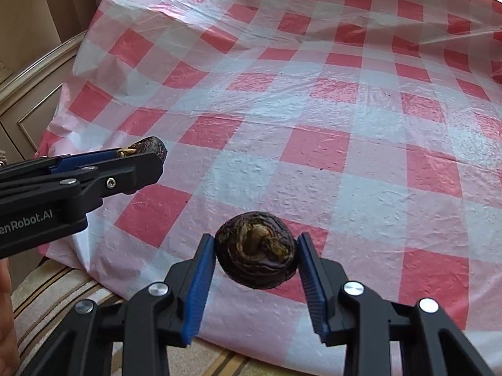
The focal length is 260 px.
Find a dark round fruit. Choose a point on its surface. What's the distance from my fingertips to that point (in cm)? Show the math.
Where the fingertips would meet: pixel (259, 248), depth ≈ 12.9 cm
Dark round fruit: pixel (254, 246), depth ≈ 10.8 cm
Ahead = object depth − fingertip depth = 10.8 − 12.9 = -2.1 cm
Right of the fingertips ≈ -0.2 cm
Down from the fingertips ≈ -0.7 cm
Distance = √(ahead² + right² + down²) = √((-2.1)² + (-0.2)² + (-0.7)²) = 2.2 cm
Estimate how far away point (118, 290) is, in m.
0.157
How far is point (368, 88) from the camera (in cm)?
29.8
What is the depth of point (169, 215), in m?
0.202
